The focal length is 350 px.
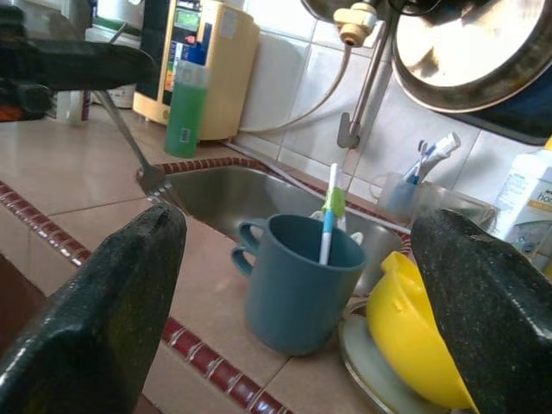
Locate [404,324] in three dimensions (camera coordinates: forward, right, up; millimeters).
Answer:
(230, 85, -81)

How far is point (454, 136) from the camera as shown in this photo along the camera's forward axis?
57.4cm

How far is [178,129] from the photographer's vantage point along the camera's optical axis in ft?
2.11

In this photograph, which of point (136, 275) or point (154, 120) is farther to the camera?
point (154, 120)

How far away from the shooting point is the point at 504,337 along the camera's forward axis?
6.2 centimetres

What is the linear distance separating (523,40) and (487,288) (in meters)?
0.58

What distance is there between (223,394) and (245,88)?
27.54 inches

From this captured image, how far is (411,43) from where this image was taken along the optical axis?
0.60 meters

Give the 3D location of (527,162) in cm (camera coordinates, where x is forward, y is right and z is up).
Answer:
(53.5, 38.8, 6.3)

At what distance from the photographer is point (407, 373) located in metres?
0.23

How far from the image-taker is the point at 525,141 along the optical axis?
1.903ft

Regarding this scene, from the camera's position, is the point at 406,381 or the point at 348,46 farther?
the point at 348,46

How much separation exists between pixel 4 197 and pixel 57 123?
12.87 inches

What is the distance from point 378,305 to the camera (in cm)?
25.8

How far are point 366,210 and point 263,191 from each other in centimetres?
22.8

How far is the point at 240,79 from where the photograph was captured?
0.78m

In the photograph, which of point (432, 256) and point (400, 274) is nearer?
point (432, 256)

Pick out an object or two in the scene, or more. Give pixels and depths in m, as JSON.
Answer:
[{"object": "toothbrush", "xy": [327, 215], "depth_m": 0.296}]
